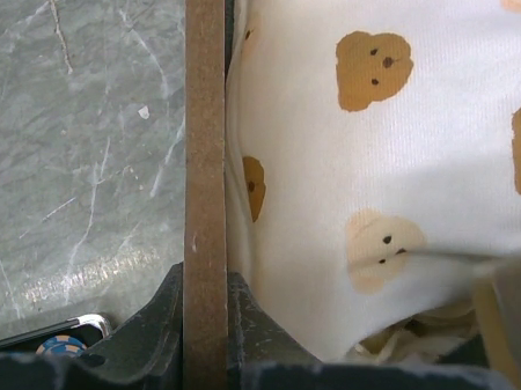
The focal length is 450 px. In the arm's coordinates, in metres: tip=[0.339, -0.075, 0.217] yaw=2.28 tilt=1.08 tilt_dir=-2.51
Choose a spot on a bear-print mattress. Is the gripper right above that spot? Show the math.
Bear-print mattress: at (416, 86)
Going straight down, the gripper lands at: (215, 278)
Gap right in the image ~ 0.089 m
Gap up in the image ~ 0.087 m
Image right, in the arm's axes = (cos(yaw), sin(yaw)) = (cos(2.28), sin(2.28)) = (-0.651, 0.759)
Image up, in the arm's axes = (-sin(yaw), cos(yaw)) = (-0.759, -0.651)
Move = gap right * image right + gap up * image up = 0.089 * (-0.651, 0.759) + 0.087 * (-0.759, -0.651) = (-0.124, 0.011) m
Goal = tip + move = (0.339, -0.075) + (-0.124, 0.011) = (0.215, -0.064) m
Distance to move = sqrt((-0.124)**2 + 0.011**2) = 0.124 m
Lined up (within 0.02 m)? 0.124 >= 0.02, so no
